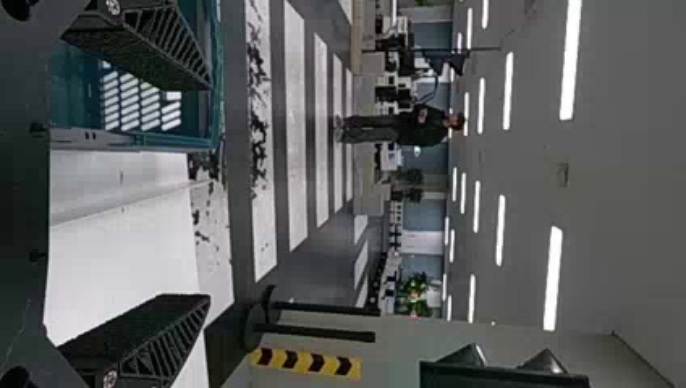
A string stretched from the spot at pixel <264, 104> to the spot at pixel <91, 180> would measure 2.4 m.
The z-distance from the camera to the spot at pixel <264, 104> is 2.7 m.
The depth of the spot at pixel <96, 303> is 0.4 m.
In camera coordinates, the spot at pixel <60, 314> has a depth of 0.4 m.
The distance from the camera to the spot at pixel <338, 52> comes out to 5.2 m.
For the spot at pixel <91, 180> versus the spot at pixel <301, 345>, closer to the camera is the spot at pixel <91, 180>.
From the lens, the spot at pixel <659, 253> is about 2.3 m away.
